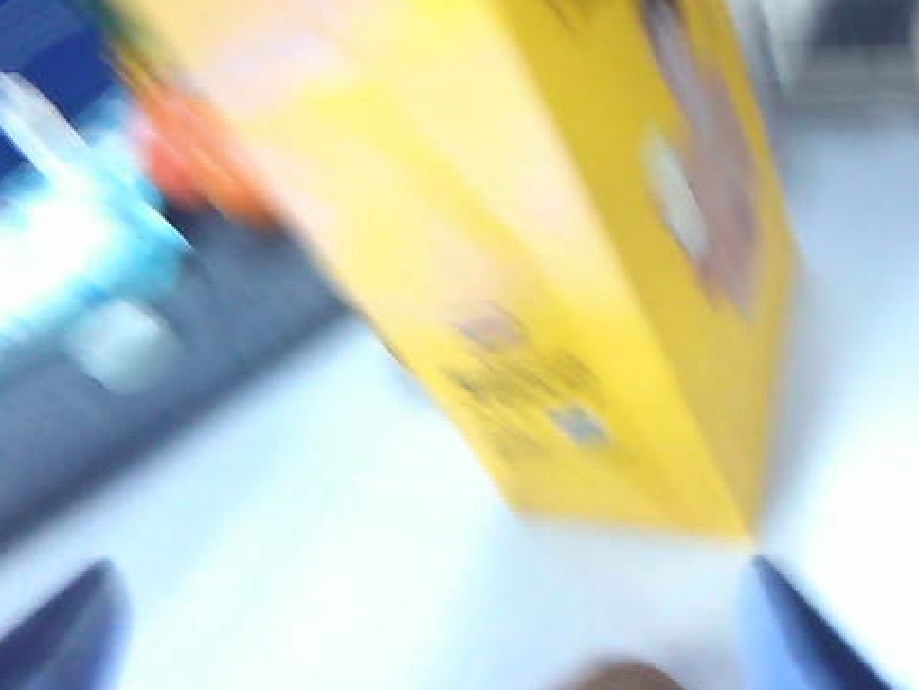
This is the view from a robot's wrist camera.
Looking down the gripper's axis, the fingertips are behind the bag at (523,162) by 12.1 cm.
